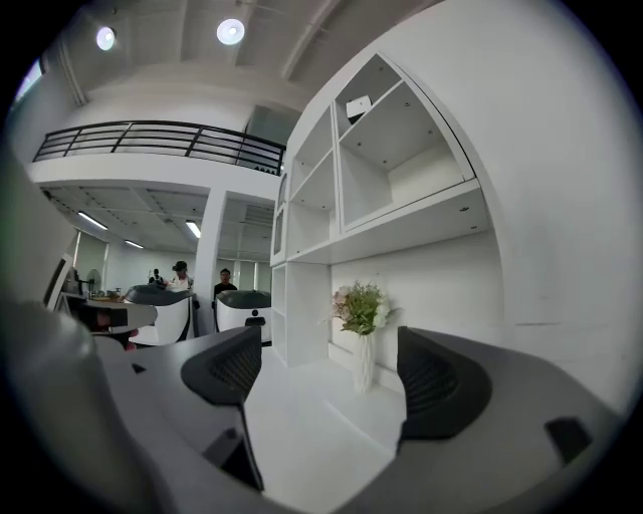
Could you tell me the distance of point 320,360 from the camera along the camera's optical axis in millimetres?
681

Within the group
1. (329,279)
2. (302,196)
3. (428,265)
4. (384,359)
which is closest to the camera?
(428,265)

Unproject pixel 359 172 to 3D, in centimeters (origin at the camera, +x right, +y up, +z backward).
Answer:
(10.6, 26.1, -42.9)

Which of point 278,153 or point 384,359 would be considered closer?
point 384,359

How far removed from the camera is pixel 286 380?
500 millimetres

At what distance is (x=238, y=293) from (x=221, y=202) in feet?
4.25

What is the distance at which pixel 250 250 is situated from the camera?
15.495ft

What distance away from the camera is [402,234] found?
0.32 meters

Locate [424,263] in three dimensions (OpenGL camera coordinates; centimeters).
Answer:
(29.5, -2.1, -40.3)

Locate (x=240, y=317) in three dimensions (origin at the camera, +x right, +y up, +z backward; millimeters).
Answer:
(-654, -477, -1044)

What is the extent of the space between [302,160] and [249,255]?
4.74 m

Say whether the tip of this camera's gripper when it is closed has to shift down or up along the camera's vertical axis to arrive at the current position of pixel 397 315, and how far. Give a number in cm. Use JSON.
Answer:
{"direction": "down", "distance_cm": 14.5}

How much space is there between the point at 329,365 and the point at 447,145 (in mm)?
978

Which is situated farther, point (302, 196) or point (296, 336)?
point (302, 196)

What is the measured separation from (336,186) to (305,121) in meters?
2.02

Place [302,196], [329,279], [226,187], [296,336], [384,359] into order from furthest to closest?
[226,187] > [329,279] > [302,196] > [296,336] > [384,359]

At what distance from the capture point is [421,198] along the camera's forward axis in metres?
0.20

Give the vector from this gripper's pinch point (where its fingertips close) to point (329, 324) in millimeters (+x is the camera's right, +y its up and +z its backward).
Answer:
(29, -308, -653)

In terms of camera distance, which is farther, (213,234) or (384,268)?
(213,234)

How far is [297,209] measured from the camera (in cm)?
76.5

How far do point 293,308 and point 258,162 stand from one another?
2590mm

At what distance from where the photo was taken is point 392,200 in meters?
0.51

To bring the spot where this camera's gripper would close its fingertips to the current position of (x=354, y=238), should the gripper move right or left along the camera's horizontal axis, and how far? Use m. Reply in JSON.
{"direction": "right", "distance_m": 0.076}

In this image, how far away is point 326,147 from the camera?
0.73 m

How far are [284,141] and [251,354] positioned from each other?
422.1 centimetres

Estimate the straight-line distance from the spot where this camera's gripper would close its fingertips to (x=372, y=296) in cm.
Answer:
38.5

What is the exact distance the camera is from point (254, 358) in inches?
3.06
